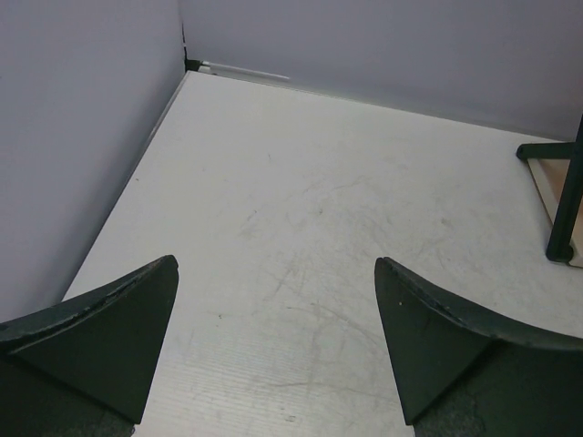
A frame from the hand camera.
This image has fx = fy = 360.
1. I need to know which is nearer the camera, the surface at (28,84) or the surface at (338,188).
the surface at (28,84)
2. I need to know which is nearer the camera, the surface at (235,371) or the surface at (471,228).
the surface at (235,371)
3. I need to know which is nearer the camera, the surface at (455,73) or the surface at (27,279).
the surface at (27,279)
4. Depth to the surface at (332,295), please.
Roughly 456 millimeters.
